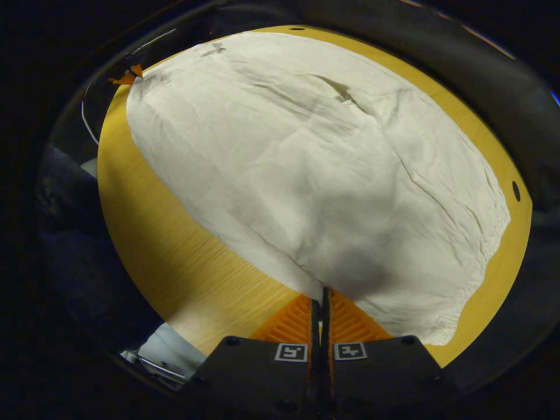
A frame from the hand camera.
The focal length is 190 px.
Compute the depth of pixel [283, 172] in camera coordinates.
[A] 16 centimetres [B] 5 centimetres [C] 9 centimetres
[A] 16 centimetres
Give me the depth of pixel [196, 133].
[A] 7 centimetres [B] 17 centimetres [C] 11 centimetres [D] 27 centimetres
[B] 17 centimetres
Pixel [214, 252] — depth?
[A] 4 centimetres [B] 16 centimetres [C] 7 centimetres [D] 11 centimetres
[B] 16 centimetres
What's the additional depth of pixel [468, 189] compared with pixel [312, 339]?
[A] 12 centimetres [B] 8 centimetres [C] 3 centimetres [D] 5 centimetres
[B] 8 centimetres
